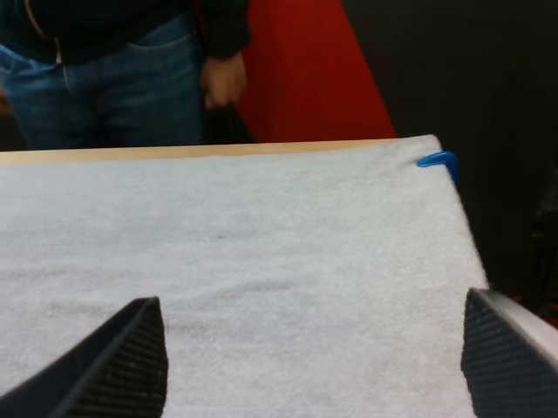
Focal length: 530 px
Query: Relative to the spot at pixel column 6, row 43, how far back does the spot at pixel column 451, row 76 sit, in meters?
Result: around 0.251 m
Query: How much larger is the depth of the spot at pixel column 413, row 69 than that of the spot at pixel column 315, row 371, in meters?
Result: around 0.596 m
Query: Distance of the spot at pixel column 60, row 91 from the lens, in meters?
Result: around 0.870 m
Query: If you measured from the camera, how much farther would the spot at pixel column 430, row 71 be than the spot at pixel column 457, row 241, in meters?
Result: around 0.469 m
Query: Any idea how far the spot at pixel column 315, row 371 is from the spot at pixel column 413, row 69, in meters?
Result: around 0.776 m
